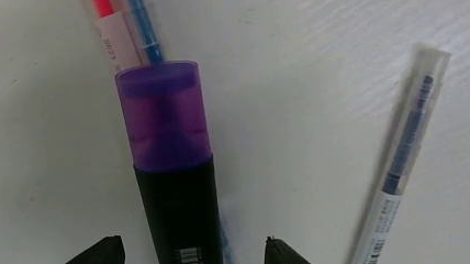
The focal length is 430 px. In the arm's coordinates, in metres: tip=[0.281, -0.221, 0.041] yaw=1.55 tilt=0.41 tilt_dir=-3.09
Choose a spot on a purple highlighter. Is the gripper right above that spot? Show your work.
Purple highlighter: at (172, 202)
Going straight down, the gripper lands at: (191, 231)
Error right in the image ≈ -0.006 m
Error up in the image ≈ 0.013 m
Image right, in the arm's axes = (cos(yaw), sin(yaw)) = (cos(1.55), sin(1.55)) = (0.021, 1.000)
Image up, in the arm's axes = (-sin(yaw), cos(yaw)) = (-1.000, 0.021)
Move = error right × image right + error up × image up = -0.006 × (0.021, 1.000) + 0.013 × (-1.000, 0.021) = (-0.013, -0.006) m
Goal = tip + move = (0.281, -0.221) + (-0.013, -0.006) = (0.268, -0.227) m
Length of the move = √((-0.013)² + (-0.006)²) = 0.014 m
Lined up (within 0.02 m)? 0.014 < 0.02, so yes
